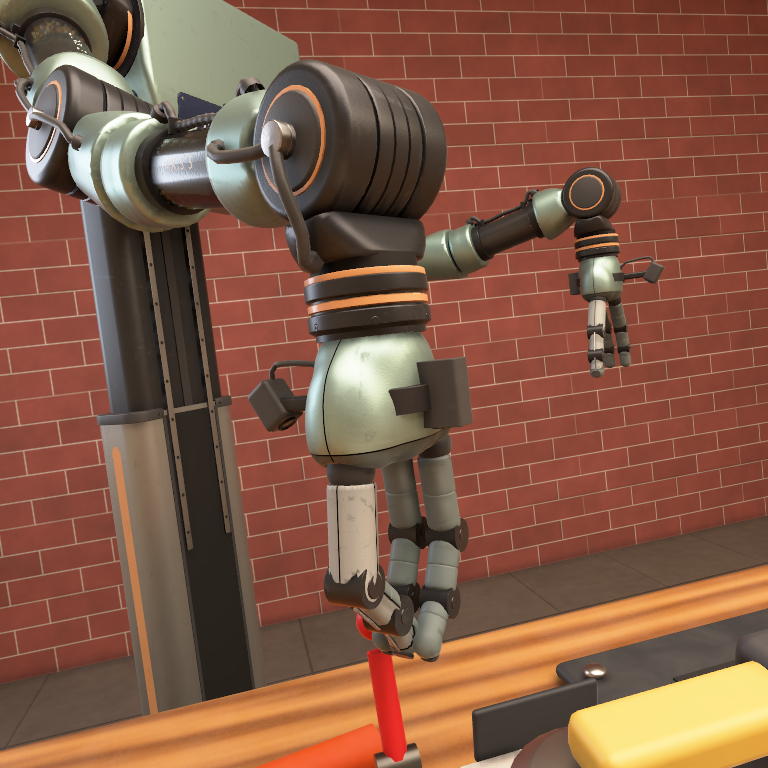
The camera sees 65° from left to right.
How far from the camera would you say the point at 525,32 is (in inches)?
99.61

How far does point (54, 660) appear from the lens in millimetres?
2175

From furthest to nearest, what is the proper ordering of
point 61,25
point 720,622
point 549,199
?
point 549,199 > point 61,25 > point 720,622

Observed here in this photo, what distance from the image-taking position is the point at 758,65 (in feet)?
9.223

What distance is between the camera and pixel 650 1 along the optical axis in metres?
2.666

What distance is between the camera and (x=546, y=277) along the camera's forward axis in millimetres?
2588

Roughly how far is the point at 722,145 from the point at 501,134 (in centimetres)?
109.8

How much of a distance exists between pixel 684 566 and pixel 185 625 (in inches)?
85.23

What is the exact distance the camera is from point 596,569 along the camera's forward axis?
2.513 m

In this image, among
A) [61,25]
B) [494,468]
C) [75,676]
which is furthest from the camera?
[494,468]

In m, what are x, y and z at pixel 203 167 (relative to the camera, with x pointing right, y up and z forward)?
(-0.101, 0.122, 0.340)

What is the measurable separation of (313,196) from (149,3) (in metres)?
0.652

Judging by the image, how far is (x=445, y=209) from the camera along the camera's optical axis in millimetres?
2471

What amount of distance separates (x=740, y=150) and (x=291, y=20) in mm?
2088

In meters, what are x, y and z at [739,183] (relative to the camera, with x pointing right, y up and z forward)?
(1.650, 0.931, 2.807)

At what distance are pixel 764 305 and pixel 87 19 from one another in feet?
10.074

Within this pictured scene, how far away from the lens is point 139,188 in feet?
1.296

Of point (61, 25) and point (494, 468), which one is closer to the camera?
point (61, 25)

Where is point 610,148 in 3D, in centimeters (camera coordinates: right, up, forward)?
(99.0, 102.9, 264.2)

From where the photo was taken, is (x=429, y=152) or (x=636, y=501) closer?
(x=429, y=152)

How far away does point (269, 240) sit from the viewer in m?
2.308

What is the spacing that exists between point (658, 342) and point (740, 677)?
274.0 centimetres

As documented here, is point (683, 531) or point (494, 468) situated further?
point (683, 531)
